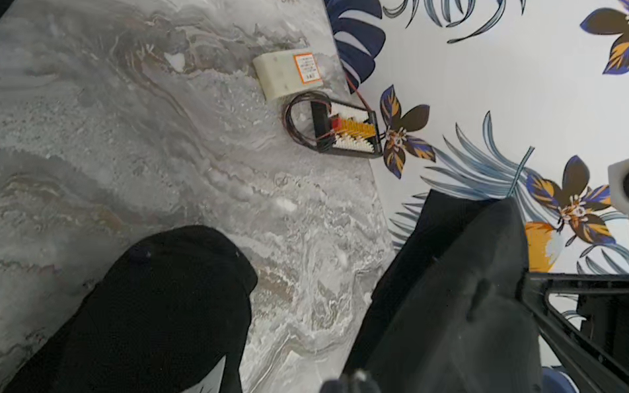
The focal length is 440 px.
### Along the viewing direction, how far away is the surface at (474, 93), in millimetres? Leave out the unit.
610

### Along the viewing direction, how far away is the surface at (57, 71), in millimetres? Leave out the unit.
330

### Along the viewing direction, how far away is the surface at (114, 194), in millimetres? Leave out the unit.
347

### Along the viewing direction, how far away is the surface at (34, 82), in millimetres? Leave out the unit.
316

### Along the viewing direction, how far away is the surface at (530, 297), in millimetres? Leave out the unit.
246

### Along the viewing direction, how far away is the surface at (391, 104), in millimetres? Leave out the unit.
691

